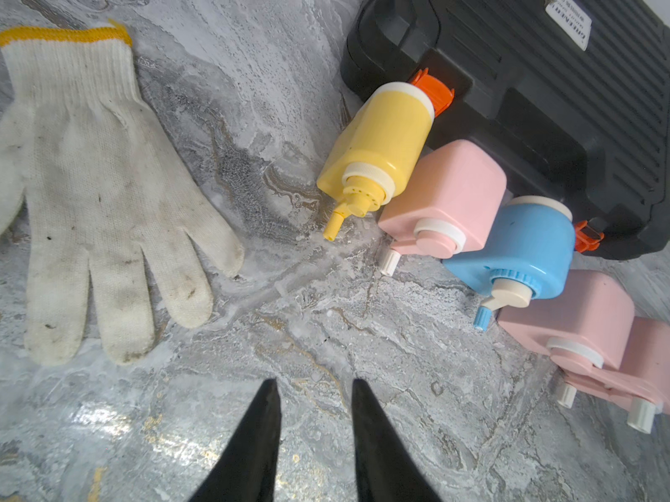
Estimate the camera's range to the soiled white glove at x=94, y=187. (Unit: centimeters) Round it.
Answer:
Approximately 17 centimeters.
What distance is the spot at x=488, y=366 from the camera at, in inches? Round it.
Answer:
Approximately 12 inches.
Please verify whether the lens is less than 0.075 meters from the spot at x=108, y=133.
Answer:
Nope.
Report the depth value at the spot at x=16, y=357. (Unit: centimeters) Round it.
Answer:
Approximately 16 centimeters.
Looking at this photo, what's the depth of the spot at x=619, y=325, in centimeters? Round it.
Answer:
Approximately 25 centimeters.
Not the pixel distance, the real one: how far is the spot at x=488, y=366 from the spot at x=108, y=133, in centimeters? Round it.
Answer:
Approximately 37 centimeters.
